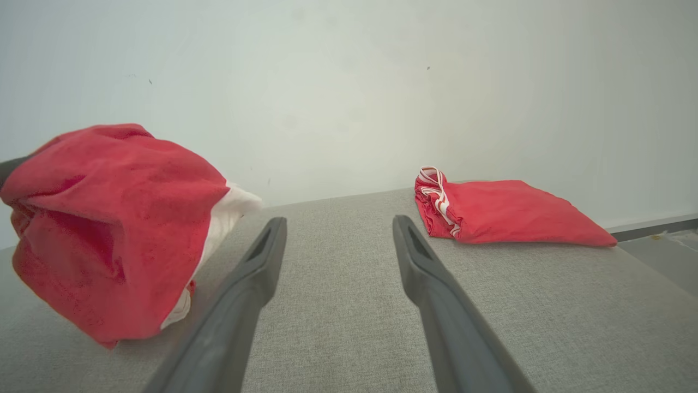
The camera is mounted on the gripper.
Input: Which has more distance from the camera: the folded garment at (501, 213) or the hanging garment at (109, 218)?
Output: folded garment
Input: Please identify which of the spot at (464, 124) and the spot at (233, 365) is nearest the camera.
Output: spot at (233, 365)
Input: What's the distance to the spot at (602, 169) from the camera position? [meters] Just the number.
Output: 0.662
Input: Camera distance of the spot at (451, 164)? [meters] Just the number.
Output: 0.640
